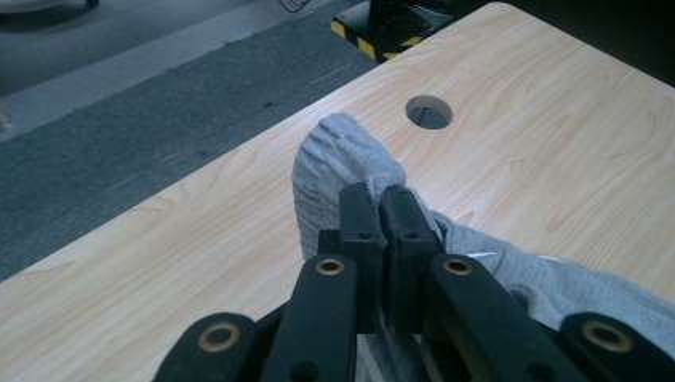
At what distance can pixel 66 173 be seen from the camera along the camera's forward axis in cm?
100.0

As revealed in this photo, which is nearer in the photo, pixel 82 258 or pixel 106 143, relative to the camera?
pixel 82 258

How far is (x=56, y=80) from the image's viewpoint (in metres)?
1.20

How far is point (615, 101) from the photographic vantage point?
37.7cm

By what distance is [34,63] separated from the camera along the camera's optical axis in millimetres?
1242

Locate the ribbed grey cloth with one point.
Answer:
(335, 160)

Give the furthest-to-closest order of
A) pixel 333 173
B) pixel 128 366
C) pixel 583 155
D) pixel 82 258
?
pixel 583 155 > pixel 82 258 > pixel 128 366 > pixel 333 173

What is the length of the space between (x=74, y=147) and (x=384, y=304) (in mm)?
1268

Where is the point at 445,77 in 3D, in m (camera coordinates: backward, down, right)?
(-0.389, -0.128, 0.122)

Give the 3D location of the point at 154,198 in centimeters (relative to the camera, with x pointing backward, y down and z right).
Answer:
(-29.3, 0.7, -15.5)

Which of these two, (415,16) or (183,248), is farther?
(415,16)

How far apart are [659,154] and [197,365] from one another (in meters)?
0.45

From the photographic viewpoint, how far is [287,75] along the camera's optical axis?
1.25 m

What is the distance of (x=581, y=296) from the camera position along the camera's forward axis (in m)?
0.25

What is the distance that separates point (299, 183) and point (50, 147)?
124.1cm

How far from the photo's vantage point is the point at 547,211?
30.0 cm

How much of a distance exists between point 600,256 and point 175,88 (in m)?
1.27

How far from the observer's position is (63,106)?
113.7 cm
